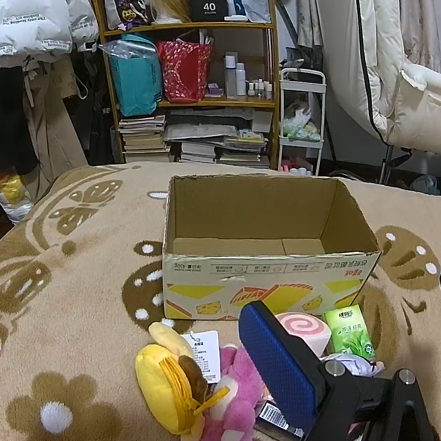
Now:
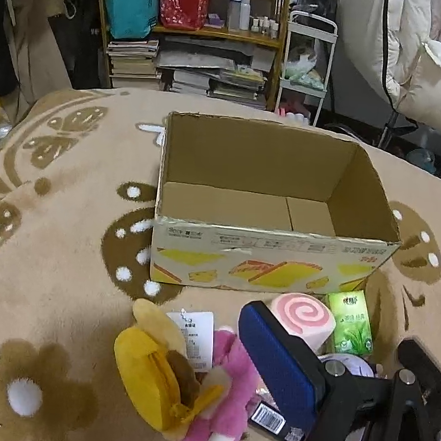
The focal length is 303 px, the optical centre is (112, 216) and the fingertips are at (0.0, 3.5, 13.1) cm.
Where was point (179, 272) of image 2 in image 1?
[188, 307]
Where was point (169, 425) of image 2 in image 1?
[184, 425]
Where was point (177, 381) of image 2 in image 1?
[188, 380]
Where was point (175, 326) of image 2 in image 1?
[185, 341]
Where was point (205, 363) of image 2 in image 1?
[214, 375]
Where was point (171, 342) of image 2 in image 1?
[182, 350]
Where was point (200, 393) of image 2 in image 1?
[210, 395]
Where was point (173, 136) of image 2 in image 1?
[176, 197]
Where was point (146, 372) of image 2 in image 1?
[160, 377]
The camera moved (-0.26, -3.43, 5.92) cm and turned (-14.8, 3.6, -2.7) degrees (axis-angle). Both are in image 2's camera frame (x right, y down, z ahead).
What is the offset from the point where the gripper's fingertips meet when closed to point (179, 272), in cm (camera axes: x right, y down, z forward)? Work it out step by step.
Same point in image 1: (188, 307)
Lens distortion: too large to triangulate
Depth by eye ≈ 27.7 cm
Right of the camera ≈ 6.3 cm
Down from the camera ≈ 5.3 cm
From the fingertips = (right, down, depth) − fingertips = (6.3, 5.3, 27.7) − (0.0, 3.5, 13.1) = (6.3, 1.8, 14.6) cm
If I closed now, would that point be between the fingertips? no
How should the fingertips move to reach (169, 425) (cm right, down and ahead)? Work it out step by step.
Same point in image 1: (184, 425)
Lens distortion: large, but it has little effect on this depth
Corrected for the turn = (184, 425) rotated by (14.8, -3.6, 2.7) degrees = (150, 326)
Shift in y = 326 − 425 = -99 px
Pixels from centre = 326 − 216 = 110 px
Depth = (focal length × move down − pixels from centre × move ahead) ÷ shift = (303 × (-3.43) − 110 × 5.92) ÷ (-99) = (-1039.29 − 651.2) ÷ (-99) = -1690.49 ÷ (-99) = 17.1 cm
Right of the camera ≈ 4.0 cm
Down from the camera ≈ 14.5 cm
From the fingertips = (right, down, depth) − fingertips = (4.0, 14.5, 17.1) − (0.0, 3.5, 13.1) = (4.0, 11.0, 4.0) cm
If I closed now, would that point be between the fingertips? no
